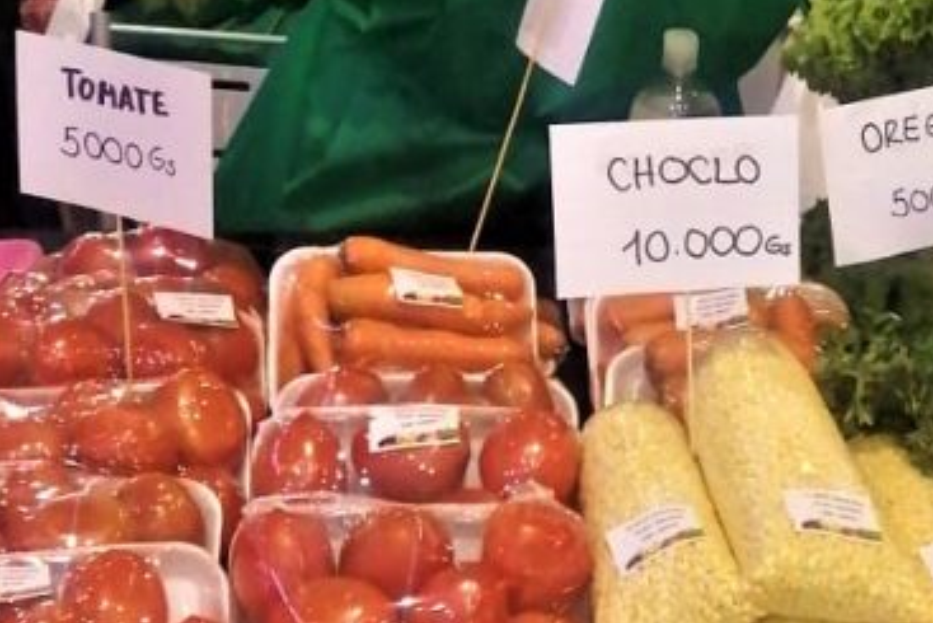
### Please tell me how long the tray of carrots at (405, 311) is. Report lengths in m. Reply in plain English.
Approximately 0.20 m.

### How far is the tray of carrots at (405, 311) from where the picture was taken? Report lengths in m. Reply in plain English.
It's roughly 1.68 m from the lens.

